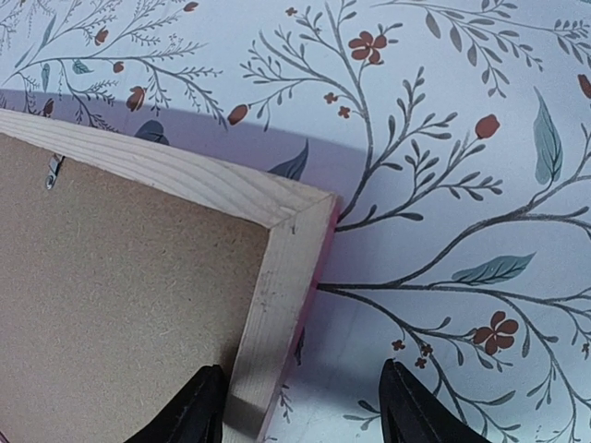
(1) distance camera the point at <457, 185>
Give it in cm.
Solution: Around 8.9 centimetres.
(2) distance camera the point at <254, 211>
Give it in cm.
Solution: Around 9.5 centimetres.
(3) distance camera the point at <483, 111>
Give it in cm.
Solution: Around 8.6 centimetres.
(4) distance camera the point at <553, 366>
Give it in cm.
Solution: Around 8.0 centimetres.
